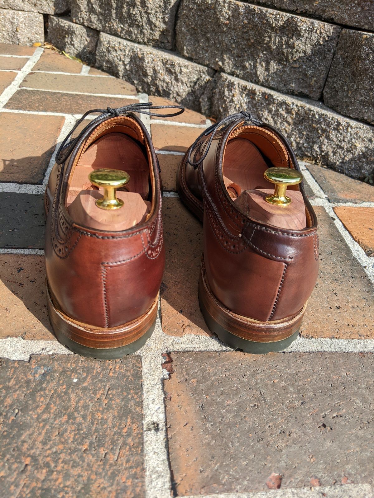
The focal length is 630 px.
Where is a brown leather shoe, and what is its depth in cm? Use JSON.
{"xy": [104, 234], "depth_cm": 38.7}
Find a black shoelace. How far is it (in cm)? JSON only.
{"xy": [107, 114], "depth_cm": 48.6}
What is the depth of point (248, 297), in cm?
42.5
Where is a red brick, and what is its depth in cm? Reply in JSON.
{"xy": [181, 271], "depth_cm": 51.5}
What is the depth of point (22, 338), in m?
0.439
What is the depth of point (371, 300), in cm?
51.0
